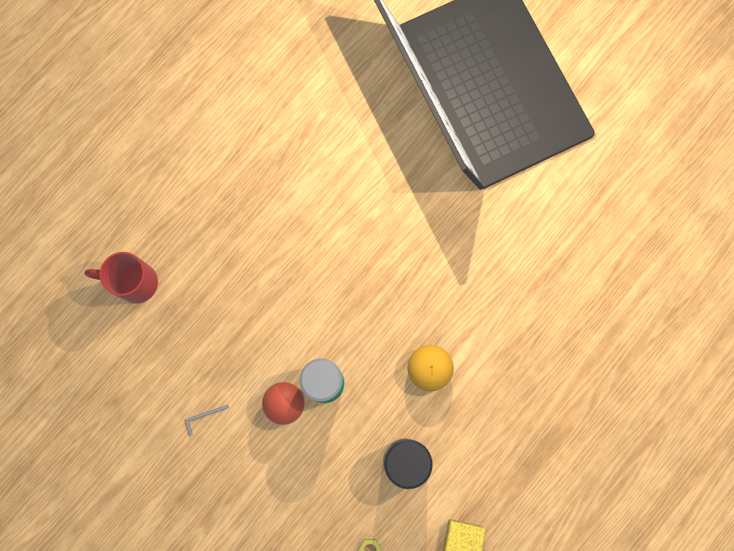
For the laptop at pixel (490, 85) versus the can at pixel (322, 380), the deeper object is the laptop.
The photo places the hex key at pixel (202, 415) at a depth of 4.6ft.
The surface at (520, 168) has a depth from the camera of 4.8ft.
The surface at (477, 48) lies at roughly 5.0ft from the camera.
